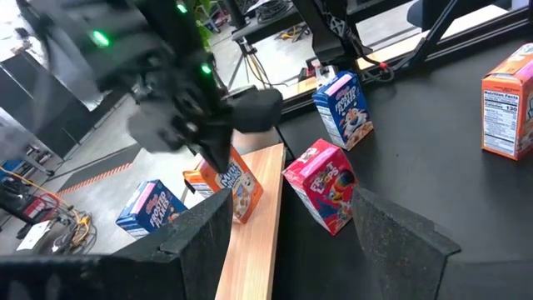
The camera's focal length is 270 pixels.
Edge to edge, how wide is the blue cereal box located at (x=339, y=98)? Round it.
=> It's about 8cm across.
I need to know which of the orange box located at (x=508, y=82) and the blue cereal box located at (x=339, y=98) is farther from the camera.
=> The blue cereal box is further away.
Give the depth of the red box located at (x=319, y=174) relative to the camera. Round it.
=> Maybe 34cm.
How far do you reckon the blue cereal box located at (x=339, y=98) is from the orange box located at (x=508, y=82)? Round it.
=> About 21cm apart.
